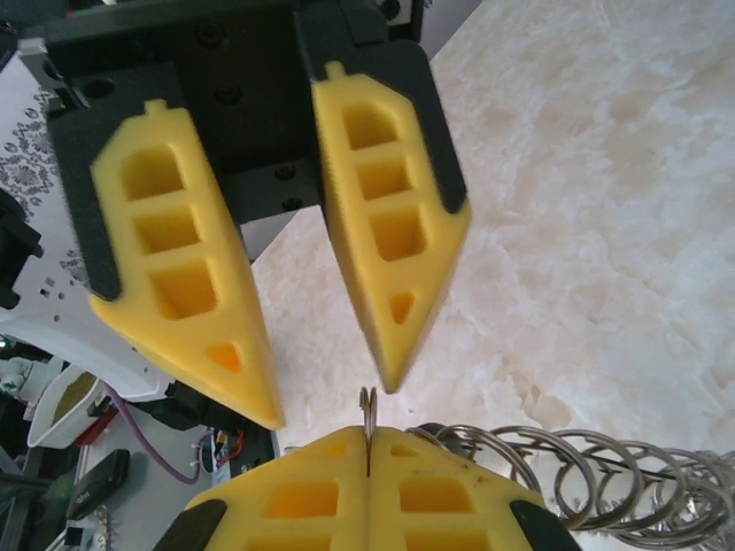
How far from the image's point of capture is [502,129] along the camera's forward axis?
499 mm

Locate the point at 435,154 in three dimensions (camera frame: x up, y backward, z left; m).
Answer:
(0.026, -0.095, -0.014)

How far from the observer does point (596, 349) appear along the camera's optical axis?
12.91 inches

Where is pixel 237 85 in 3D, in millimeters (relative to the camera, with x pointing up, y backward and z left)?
(48, -111, 32)

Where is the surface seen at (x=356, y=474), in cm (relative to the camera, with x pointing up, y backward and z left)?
(-3.1, -7.1, 0.2)

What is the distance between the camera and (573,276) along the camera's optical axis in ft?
1.20

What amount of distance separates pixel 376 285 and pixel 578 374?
11.56 inches

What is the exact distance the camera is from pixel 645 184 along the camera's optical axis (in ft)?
1.17

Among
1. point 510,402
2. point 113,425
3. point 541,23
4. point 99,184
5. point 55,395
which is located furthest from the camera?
point 55,395

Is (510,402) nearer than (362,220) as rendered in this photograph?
No

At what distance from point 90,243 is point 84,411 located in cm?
98.4

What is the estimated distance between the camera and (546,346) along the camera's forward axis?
35.6 centimetres

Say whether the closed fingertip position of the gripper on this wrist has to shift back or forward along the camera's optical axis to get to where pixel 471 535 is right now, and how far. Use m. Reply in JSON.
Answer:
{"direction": "back", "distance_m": 0.035}

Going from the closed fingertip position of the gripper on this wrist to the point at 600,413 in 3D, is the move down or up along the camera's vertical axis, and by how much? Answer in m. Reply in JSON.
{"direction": "down", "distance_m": 0.056}

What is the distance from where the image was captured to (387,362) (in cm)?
8.6

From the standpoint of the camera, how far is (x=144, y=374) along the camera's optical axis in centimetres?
45.7

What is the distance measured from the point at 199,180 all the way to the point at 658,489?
304 mm

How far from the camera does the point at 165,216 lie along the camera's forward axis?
3.39 inches

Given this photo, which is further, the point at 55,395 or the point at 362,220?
the point at 55,395

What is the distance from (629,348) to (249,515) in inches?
12.64

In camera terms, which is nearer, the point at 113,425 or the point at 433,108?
the point at 433,108

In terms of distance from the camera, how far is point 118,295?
0.267 ft

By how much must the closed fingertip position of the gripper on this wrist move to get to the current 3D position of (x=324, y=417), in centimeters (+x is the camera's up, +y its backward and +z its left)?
(-11.4, -40.0, 4.8)

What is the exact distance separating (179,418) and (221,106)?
0.48m

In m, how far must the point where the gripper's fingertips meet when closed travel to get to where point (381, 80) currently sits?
0.08

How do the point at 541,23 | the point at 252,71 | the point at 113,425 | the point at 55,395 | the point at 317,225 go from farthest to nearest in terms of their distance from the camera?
the point at 55,395 > the point at 113,425 > the point at 317,225 > the point at 541,23 > the point at 252,71

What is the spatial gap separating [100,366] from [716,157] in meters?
0.55
